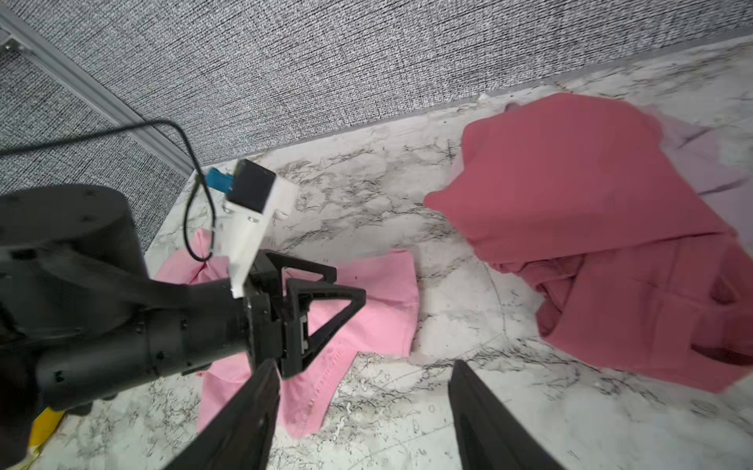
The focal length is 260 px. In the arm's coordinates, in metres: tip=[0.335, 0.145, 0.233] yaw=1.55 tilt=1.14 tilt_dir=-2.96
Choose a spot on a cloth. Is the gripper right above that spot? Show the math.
Cloth: at (571, 204)
Spot straight below the gripper: (452, 410)
Gap right in the picture: about 0.135 m
Gap up in the picture: about 0.125 m
Picture right, in the arm's axes = (cos(yaw), sin(yaw)) = (cos(1.55), sin(1.55)) = (0.021, 1.000)
Picture up, in the arm's axes = (-sin(yaw), cos(yaw)) = (-1.000, 0.021)
Move = gap right * picture right + gap up * picture up = 0.135 * (0.021, 1.000) + 0.125 * (-1.000, 0.021) = (-0.122, 0.138) m
Target = tip + move = (0.335, 0.145) + (-0.122, 0.138) = (0.213, 0.283) m
Distance to move = sqrt((-0.122)^2 + 0.138^2) = 0.184 m
Lined up (within 0.02 m)? 0.184 >= 0.02, so no
